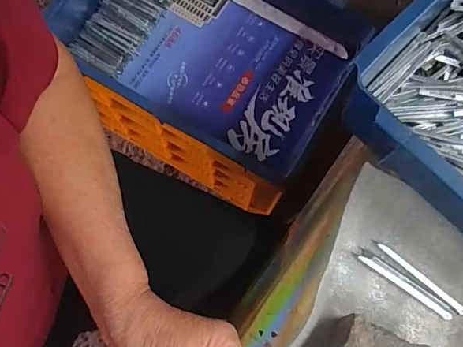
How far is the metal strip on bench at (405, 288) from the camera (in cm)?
36.7
